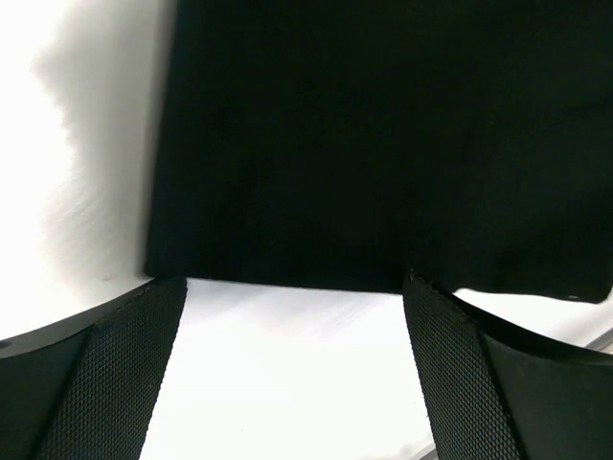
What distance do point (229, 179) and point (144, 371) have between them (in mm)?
65

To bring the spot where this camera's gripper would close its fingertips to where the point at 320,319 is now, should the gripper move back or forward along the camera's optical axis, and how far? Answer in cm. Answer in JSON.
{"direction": "forward", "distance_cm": 3.8}

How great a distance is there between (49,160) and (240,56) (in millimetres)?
68

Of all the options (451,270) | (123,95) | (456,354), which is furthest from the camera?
(451,270)

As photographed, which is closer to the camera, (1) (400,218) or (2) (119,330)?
(2) (119,330)

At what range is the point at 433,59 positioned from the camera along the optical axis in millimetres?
127

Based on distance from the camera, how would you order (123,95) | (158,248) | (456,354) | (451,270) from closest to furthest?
(456,354), (123,95), (158,248), (451,270)

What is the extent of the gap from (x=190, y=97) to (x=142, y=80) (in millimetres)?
15

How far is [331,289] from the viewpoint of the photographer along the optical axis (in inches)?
6.61

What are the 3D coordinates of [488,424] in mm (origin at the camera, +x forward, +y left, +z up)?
(77, -38, -39)

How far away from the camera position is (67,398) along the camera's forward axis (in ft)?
0.25

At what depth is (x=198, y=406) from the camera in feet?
0.64

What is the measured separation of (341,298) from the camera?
7.28 inches

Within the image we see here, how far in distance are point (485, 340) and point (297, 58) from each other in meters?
0.09

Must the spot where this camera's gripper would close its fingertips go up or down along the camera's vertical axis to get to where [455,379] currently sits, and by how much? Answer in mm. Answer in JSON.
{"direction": "down", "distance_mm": 20}

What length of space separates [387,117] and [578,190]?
0.360 feet

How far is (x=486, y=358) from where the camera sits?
0.255ft

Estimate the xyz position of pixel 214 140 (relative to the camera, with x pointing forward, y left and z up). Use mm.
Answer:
(121, 30, 30)

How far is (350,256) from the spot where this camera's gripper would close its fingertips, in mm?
26

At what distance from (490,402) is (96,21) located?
0.14 m

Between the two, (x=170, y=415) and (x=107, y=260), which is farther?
(x=170, y=415)

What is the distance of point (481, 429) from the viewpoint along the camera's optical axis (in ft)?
0.26

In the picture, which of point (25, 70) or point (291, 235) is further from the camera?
point (291, 235)

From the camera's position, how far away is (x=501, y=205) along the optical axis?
167mm

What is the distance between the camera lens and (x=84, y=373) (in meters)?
0.08

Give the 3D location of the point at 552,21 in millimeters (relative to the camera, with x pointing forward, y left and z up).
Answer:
(133, -88, 76)

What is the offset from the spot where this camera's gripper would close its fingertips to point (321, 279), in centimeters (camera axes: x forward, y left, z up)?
(1.1, -1.2, -0.3)
